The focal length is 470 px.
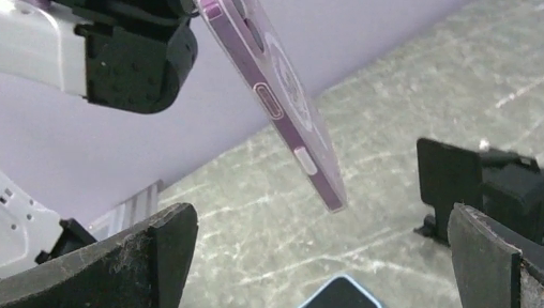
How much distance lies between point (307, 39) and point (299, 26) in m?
0.026

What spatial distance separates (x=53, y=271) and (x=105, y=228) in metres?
0.751

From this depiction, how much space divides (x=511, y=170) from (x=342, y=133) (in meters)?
0.443

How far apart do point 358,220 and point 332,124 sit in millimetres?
217

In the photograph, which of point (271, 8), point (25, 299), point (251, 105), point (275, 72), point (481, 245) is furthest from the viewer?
point (251, 105)

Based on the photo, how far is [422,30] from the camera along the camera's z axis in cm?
78.9

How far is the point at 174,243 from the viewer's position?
0.445 feet

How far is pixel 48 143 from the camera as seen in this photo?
0.771 meters

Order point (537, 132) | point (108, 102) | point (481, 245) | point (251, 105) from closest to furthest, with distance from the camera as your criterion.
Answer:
point (481, 245) → point (108, 102) → point (537, 132) → point (251, 105)

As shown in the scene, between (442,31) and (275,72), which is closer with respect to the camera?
(275,72)

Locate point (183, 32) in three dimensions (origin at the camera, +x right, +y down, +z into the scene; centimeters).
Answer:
(-6.4, -9.0, 35.8)

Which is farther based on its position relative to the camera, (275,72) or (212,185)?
(212,185)

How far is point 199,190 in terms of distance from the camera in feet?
2.443

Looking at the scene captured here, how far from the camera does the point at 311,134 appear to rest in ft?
0.810

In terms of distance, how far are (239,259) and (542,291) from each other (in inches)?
20.14

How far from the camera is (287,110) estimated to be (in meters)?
0.218

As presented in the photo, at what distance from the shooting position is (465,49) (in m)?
0.652

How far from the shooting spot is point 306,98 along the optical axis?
272 mm

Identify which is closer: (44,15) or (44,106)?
(44,15)

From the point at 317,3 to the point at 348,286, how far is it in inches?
18.59

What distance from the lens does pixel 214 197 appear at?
2.318 feet

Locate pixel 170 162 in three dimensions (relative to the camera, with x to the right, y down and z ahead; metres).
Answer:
(-0.168, 0.014, 0.820)

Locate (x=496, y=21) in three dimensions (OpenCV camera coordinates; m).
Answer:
(0.340, -0.201, 0.664)
